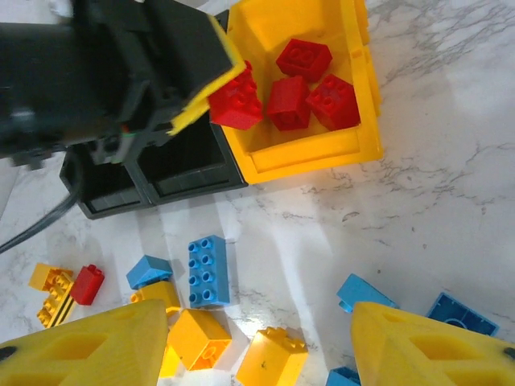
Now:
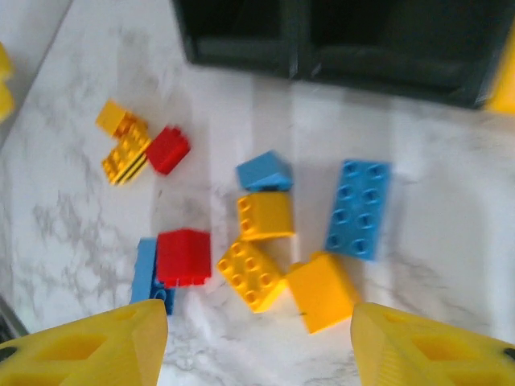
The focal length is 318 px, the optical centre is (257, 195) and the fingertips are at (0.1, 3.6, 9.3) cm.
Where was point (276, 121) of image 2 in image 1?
[154, 235]
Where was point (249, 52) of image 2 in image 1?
[120, 200]
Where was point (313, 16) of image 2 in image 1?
[144, 169]
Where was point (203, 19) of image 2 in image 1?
[93, 188]
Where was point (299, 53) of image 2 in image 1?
[146, 191]
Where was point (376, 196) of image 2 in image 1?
[208, 259]
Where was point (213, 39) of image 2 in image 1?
[97, 199]
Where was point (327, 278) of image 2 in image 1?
[190, 325]
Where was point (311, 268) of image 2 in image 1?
[180, 322]
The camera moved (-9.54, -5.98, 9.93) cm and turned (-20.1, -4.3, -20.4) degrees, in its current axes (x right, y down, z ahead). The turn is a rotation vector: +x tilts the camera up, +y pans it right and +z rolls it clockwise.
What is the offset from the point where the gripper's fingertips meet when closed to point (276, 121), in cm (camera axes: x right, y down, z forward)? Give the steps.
Match in image 1: (154, 235)
Lens distortion: small
Without the rotation = (154, 235) rotated by (20.1, 4.3, 20.4) degrees = (189, 89)
Disparity in x = 189 - 276 = -87 px
Pixels from centre = 189 - 257 = -68 px
Depth = (focal length * move right - pixels from centre * move ahead) / disparity = (318 * (-9.54) - (-68) * 9.93) / (-87) = (-3033.72 - (-675.24)) / (-87) = -2358.48 / (-87) = 27.1 cm
Right of the camera = (x - centre x) * depth / focal length = (276 - 257) * 27.1 / 318 = 1.6 cm
Down from the camera = (y - centre y) * depth / focal length = (121 - 195) * 27.1 / 318 = -6.3 cm
Offset = (right, down, depth) - fingertips = (1.6, -6.3, 27.1) - (0.1, 3.6, 9.3) = (1.5, -9.9, 17.8) cm
Between the fingers? no
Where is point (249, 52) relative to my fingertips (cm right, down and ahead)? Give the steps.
Match in image 1: (120, 200)
Lens distortion: small
Without the rotation = (120, 200) rotated by (20.1, 4.3, 20.4) degrees = (165, 40)
Disparity in x = 165 - 249 = -84 px
Pixels from centre = 165 - 257 = -92 px
Depth = (focal length * move right - pixels from centre * move ahead) / disparity = (318 * (-9.54) - (-92) * 9.93) / (-84) = (-3033.72 - (-913.56)) / (-84) = -2120.16 / (-84) = 25.2 cm
Right of the camera = (x - centre x) * depth / focal length = (249 - 257) * 25.2 / 318 = -0.6 cm
Down from the camera = (y - centre y) * depth / focal length = (52 - 195) * 25.2 / 318 = -11.3 cm
Offset = (right, down, depth) - fingertips = (-0.6, -11.3, 25.2) - (0.1, 3.6, 9.3) = (-0.7, -14.9, 15.9) cm
Between the fingers? no
